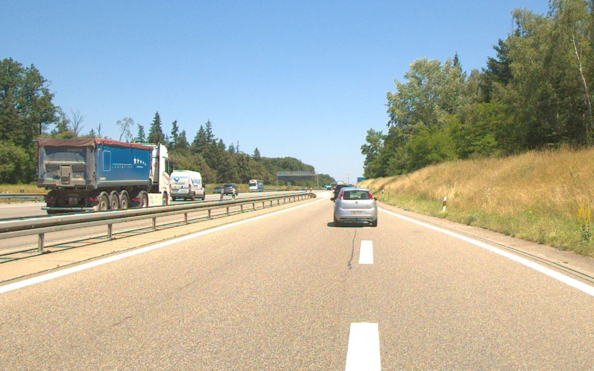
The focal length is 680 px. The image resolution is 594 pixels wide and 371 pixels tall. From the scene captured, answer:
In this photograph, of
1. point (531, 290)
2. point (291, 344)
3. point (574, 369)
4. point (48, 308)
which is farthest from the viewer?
point (531, 290)

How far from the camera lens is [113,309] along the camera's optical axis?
29.0 ft

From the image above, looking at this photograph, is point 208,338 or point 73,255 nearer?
point 208,338

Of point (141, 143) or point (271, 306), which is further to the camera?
point (141, 143)

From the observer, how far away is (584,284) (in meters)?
10.7

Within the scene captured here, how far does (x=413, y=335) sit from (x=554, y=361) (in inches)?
62.5

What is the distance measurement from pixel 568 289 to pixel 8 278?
8.90 m

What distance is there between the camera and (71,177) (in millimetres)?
28832

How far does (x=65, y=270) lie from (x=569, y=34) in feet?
160

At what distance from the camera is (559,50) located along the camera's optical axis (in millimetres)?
52830

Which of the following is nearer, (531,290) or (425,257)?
(531,290)

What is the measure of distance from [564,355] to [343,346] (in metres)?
2.07

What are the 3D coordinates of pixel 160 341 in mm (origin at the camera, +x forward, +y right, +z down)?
(6904, -1350, 1475)

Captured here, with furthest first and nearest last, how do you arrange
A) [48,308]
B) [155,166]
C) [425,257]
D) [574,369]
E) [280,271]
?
[155,166] > [425,257] > [280,271] > [48,308] > [574,369]

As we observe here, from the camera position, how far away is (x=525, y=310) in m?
8.43

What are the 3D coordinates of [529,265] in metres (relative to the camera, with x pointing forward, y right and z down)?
(13.50, 4.69, 1.53)

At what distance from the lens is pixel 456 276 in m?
11.8

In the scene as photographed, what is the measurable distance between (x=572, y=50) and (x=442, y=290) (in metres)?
50.3

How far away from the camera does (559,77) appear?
55469mm

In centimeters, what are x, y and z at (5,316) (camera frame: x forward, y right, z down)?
(824, -339, 146)

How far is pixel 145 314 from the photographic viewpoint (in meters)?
8.37

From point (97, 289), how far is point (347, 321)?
4369 millimetres

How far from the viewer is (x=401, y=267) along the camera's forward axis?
42.9 feet
